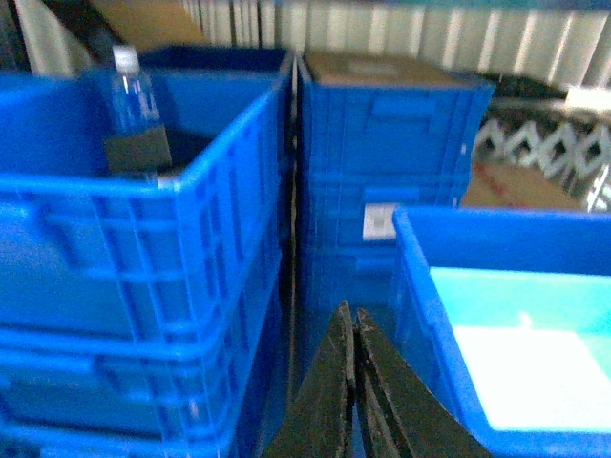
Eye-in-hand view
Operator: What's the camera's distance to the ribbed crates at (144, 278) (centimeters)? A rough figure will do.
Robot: Around 29 centimeters.
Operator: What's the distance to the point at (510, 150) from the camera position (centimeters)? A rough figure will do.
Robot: Around 114 centimeters.
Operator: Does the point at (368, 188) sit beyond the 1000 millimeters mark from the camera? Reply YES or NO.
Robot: NO.
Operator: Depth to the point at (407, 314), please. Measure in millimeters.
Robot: Around 456 millimeters.
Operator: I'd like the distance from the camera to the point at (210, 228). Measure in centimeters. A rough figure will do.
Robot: Around 33 centimeters.
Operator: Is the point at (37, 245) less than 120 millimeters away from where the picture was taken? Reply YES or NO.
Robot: NO.
